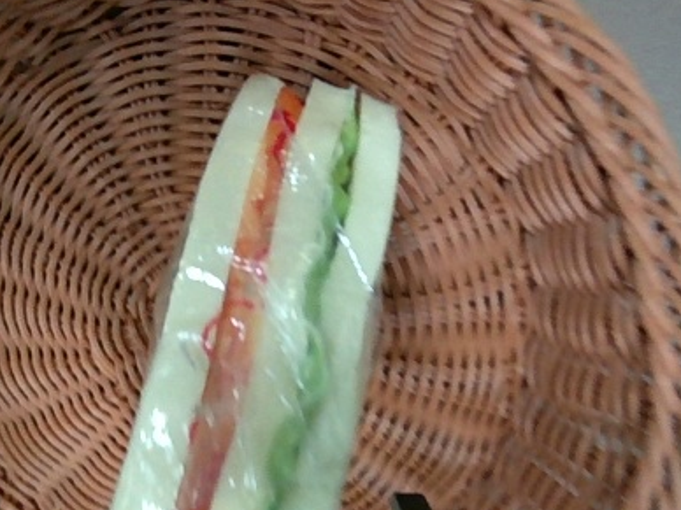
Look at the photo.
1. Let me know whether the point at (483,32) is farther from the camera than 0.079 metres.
Yes
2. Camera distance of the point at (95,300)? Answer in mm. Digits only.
241
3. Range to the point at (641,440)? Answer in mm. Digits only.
187
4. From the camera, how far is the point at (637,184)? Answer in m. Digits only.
0.173
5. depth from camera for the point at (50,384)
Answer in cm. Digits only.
25.1
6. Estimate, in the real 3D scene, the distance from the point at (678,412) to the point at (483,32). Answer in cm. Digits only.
11.0
